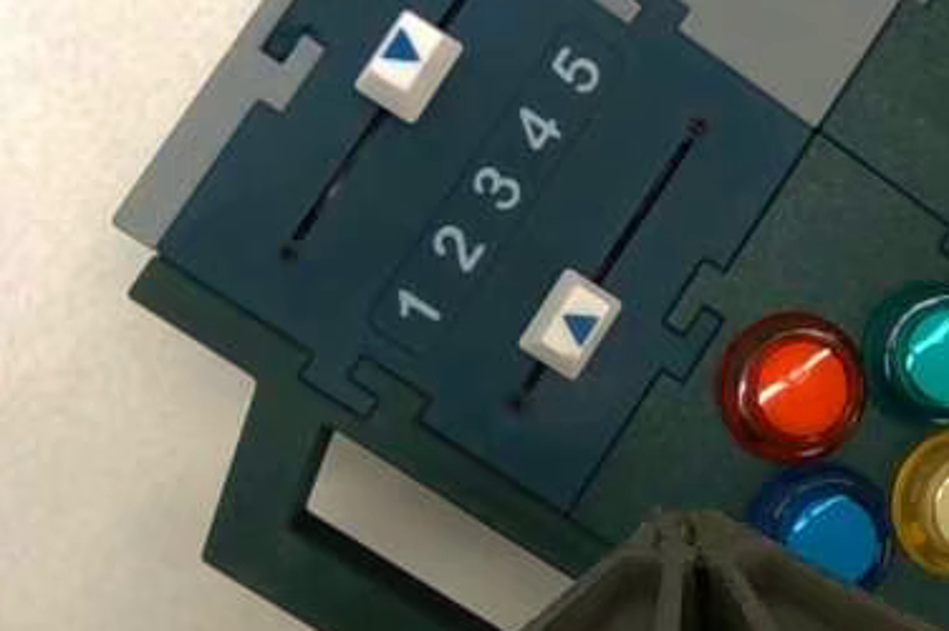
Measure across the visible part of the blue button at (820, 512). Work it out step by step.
Actual size ≈ 2.8 cm
Opposite edges: (771, 482), (885, 552)
Size in pixels = √((885 − 771)² + (552 − 482)²) = 134 px
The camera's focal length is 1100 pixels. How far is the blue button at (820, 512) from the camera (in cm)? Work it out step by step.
Depth = focal length × actual size / size in pixels = 1100 × 2.8 / 134 = 23.0 cm
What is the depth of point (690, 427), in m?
0.230
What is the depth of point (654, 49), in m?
0.227
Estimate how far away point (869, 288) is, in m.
0.236
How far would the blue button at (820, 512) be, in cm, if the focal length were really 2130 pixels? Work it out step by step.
Depth = focal length × actual size / size in pixels = 2130 × 2.8 / 134 = 44.5 cm
